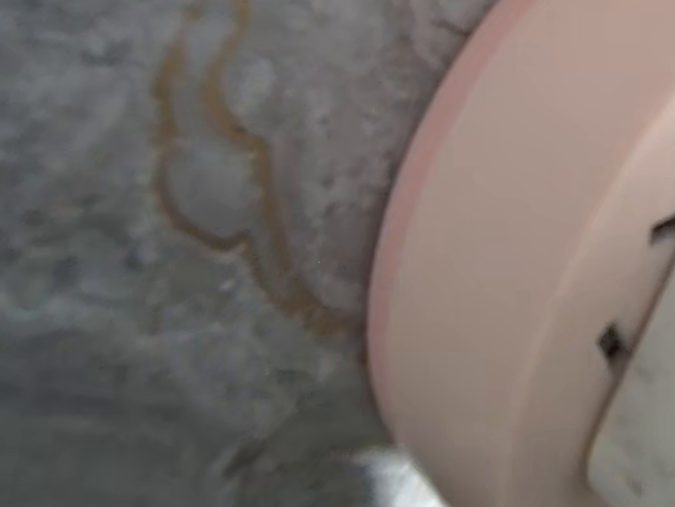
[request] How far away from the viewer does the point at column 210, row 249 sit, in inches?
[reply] ~2.8 inches
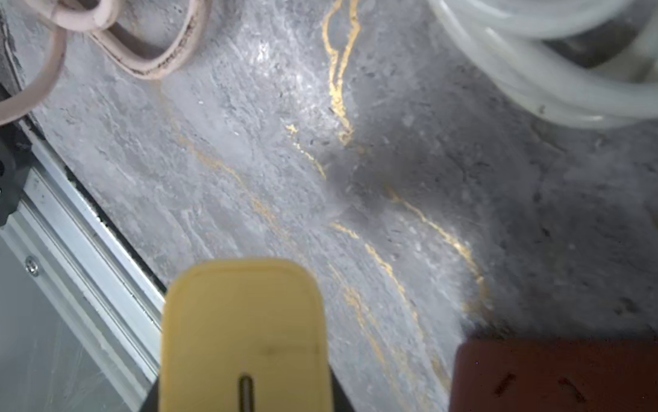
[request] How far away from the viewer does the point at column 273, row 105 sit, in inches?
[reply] ~5.3 inches
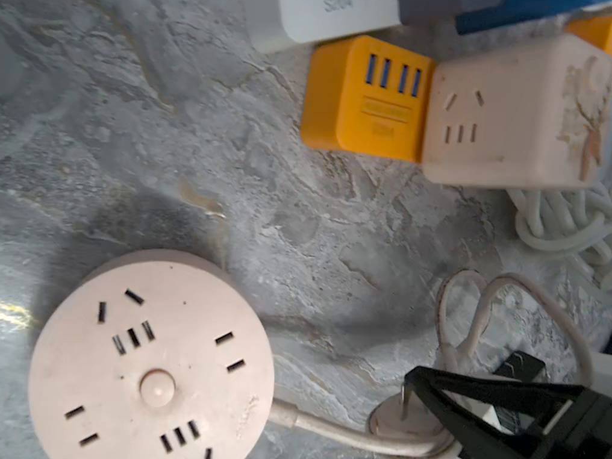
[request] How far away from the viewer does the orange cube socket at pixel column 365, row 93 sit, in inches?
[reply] ~8.0 inches
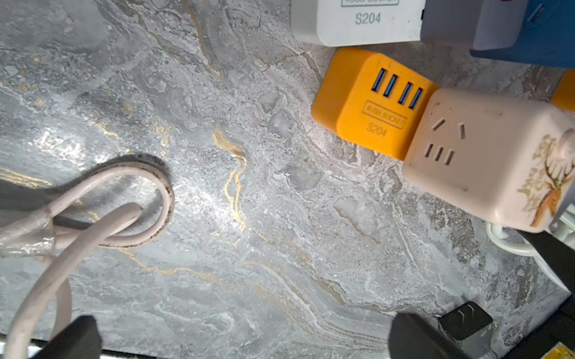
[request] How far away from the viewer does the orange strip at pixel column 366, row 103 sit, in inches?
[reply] ~7.2 inches
